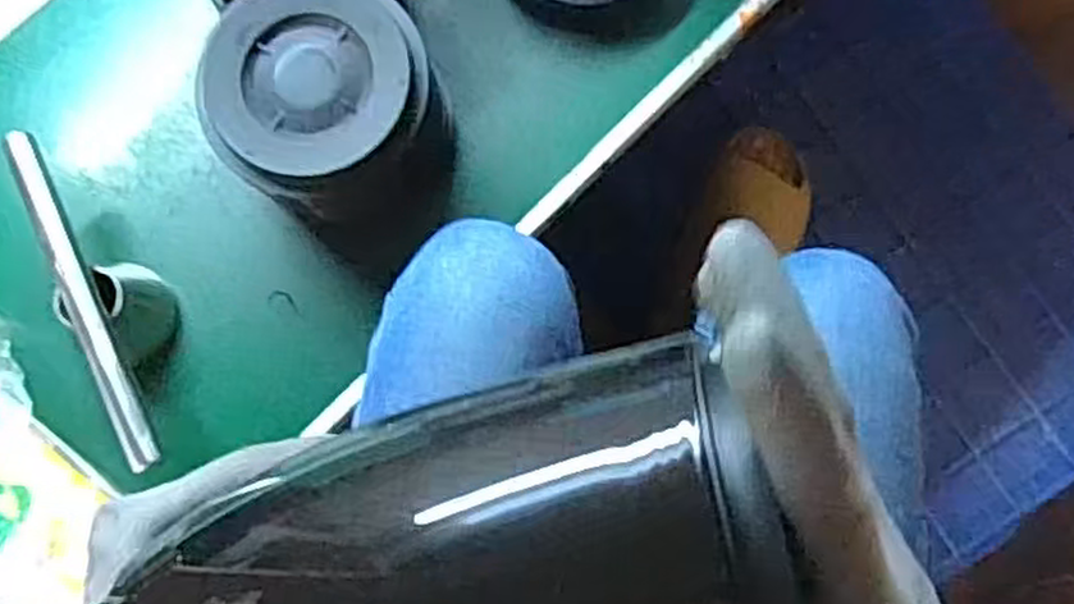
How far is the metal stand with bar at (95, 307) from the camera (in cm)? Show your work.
Endpoints: (15, 130), (157, 464)
Actual size ≈ 20.8 cm
Size in the image = sqrt((157 - 15)^2 + (464 - 130)^2) = 363 px
Focal length ≈ 970 px
Depth = focal length * actual size / size in the image = 970 * 20.8 / 363 = 55.6 cm
